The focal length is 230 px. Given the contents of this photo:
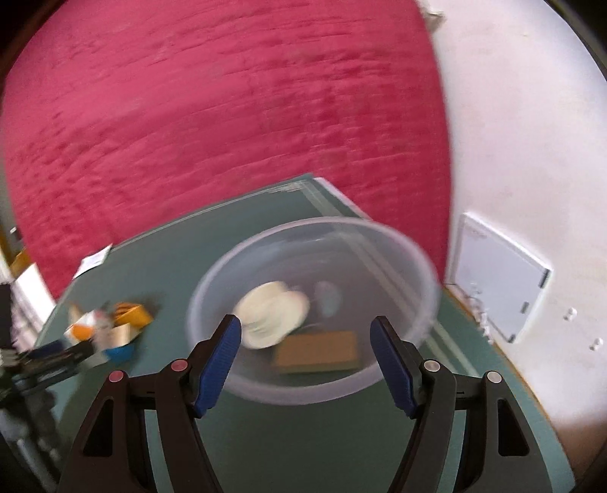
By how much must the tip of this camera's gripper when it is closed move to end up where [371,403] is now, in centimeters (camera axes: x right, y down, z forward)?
(4.5, 6.4, 0.3)

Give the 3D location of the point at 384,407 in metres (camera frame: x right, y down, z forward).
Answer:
(0.055, 0.102, 0.127)

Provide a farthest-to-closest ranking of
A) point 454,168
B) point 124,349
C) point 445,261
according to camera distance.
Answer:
point 445,261 → point 454,168 → point 124,349

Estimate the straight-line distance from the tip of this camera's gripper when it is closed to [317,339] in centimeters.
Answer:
4.6

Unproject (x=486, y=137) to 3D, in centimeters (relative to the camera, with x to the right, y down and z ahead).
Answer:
(54.5, -35.8, 46.9)

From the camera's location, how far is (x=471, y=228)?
2.189 feet

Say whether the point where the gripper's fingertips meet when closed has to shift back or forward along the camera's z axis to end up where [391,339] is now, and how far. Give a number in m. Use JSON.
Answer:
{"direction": "back", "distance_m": 0.036}

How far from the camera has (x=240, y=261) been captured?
0.884 ft

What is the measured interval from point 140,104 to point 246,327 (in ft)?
2.066

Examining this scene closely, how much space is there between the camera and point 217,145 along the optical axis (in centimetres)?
51.2

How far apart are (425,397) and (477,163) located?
786mm

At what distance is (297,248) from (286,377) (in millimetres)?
164

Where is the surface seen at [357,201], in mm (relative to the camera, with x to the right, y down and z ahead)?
(153, -159, 645)

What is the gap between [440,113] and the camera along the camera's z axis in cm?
55.4

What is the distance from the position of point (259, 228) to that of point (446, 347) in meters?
0.326

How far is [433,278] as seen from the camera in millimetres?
170

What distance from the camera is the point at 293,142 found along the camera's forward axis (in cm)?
54.7

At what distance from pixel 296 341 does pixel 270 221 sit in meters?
0.270

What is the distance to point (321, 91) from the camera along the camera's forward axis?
1.600ft

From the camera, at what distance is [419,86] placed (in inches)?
19.73

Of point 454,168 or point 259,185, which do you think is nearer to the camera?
point 259,185

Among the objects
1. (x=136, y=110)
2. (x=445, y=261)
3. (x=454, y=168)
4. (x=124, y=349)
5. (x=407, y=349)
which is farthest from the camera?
(x=445, y=261)

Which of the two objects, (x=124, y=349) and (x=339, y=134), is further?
(x=339, y=134)

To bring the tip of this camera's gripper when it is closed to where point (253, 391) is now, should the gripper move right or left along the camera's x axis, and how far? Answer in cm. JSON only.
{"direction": "left", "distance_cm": 3.2}

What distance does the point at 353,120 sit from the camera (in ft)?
1.763

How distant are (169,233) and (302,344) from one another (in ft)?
1.526
